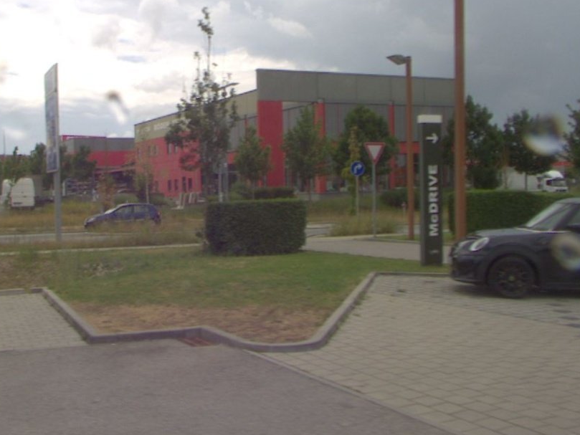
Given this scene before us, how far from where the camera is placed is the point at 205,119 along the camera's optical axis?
18.5 meters

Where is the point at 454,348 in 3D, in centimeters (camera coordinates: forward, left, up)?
(758, -163, -128)

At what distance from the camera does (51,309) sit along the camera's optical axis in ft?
32.7

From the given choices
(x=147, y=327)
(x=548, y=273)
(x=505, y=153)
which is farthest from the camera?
(x=505, y=153)

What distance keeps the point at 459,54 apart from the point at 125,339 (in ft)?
29.4

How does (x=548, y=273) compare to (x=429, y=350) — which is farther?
(x=548, y=273)

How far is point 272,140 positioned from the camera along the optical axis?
62802mm

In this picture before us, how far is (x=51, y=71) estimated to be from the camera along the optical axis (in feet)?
78.2

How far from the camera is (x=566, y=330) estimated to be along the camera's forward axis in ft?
28.6

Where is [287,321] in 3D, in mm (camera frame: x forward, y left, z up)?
(8610, 62, -1201)

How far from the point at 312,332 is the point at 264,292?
2815 millimetres

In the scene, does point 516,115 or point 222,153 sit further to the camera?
point 516,115

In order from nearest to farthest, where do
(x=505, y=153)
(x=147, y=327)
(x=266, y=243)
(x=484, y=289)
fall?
(x=147, y=327)
(x=484, y=289)
(x=266, y=243)
(x=505, y=153)

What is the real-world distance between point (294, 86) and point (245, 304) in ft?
182

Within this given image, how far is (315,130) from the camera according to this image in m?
54.2

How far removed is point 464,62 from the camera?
1384cm

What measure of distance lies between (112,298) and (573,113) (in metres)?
23.9

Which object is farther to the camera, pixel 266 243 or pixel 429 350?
pixel 266 243

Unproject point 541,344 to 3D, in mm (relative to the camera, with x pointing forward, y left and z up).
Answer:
(7975, -2573, -1280)

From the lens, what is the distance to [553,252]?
10958mm

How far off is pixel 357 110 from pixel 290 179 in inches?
515

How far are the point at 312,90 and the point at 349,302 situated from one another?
56359 millimetres

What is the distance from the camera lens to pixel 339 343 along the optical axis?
25.0 ft
